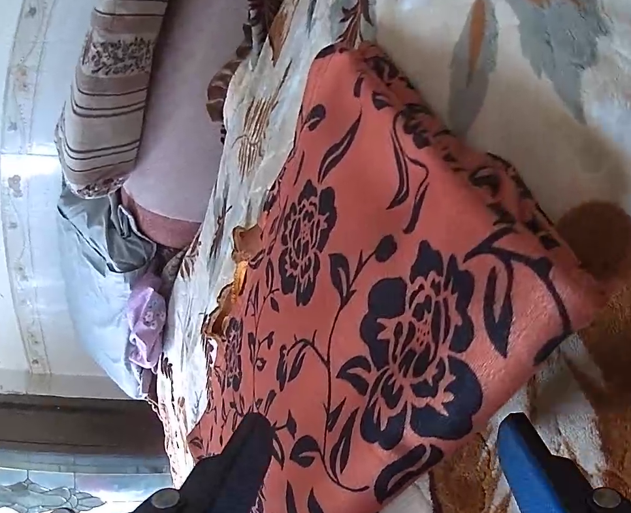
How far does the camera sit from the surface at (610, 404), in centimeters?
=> 8.5 centimeters
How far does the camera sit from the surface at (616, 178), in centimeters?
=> 8.9 centimeters
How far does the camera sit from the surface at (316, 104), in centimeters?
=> 25.4 centimeters
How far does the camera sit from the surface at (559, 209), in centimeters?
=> 10.8 centimeters
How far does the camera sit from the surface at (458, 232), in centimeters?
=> 10.7 centimeters
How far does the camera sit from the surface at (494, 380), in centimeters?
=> 9.2 centimeters
